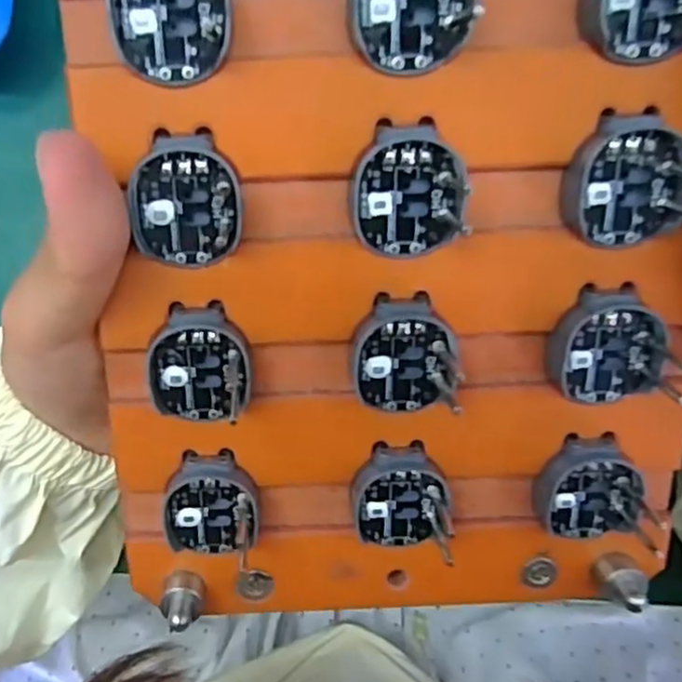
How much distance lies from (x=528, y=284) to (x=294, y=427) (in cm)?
6.9

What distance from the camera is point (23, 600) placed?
244mm

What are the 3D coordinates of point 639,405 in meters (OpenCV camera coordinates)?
(0.076, 0.017, 0.190)

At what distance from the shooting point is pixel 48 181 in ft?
0.435

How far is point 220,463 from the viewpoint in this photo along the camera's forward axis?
0.588 feet

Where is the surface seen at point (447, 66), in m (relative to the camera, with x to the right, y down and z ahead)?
(0.022, -0.060, 0.156)

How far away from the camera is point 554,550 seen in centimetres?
20.1

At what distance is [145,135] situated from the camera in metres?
0.155

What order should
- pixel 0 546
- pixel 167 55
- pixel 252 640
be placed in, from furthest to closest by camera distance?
pixel 252 640 > pixel 0 546 > pixel 167 55

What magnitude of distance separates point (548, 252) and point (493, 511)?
73mm

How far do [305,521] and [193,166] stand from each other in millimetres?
100

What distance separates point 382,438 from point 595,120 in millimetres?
91

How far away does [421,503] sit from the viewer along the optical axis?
18.9cm

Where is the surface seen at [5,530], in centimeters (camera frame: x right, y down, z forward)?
(-10.6, 6.0, 20.7)

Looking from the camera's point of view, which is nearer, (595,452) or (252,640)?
(595,452)

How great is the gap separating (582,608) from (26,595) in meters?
0.339

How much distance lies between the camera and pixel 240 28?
15.4 cm

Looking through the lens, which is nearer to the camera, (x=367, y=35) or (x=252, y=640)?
(x=367, y=35)

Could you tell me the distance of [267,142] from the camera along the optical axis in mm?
159

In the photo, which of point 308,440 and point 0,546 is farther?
point 0,546

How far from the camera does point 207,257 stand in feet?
0.534

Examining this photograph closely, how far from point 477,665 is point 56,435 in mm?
334

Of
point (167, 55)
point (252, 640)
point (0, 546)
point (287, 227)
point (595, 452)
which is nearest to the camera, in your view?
point (167, 55)
